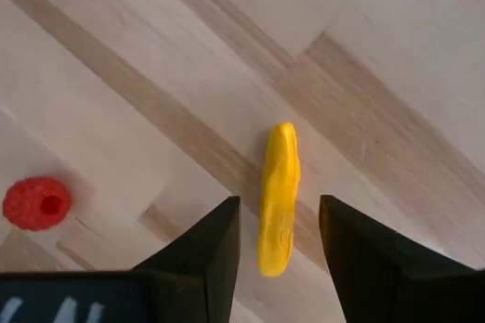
Prompt: If I'm looking through this camera, how far away is the raspberry located at (36, 202)?
Response: 0.122 meters

Prompt: left or right for the raspberry located at (36, 202)
Response: Left

